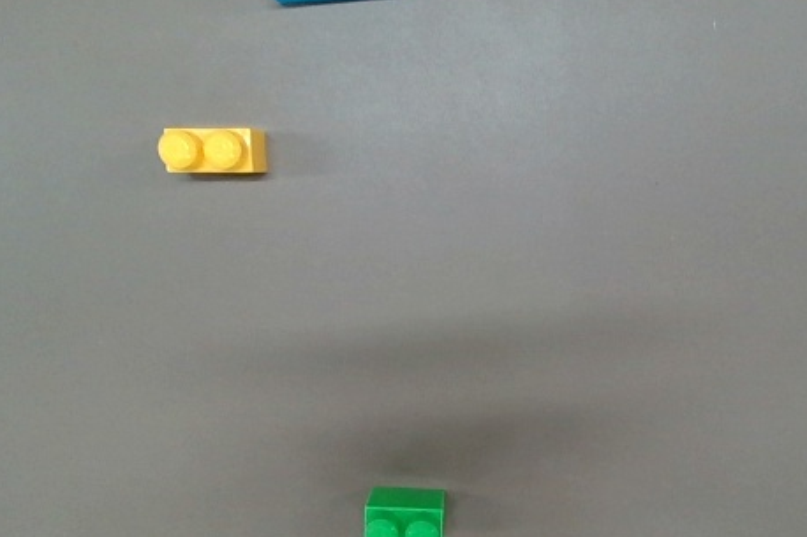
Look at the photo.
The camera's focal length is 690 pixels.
If the small green two-stud brick at (409, 516) started tipping sideways toward the yellow block at (189, 150), which side of the small green two-stud brick at (409, 516), left or right as the camera sees it, would need a brace? Left.
If you guide a person sharing the camera's view toward the yellow block at (189, 150) by clock directions, with 12 straight ahead, is it closer to 3 o'clock or 9 o'clock? 9 o'clock.
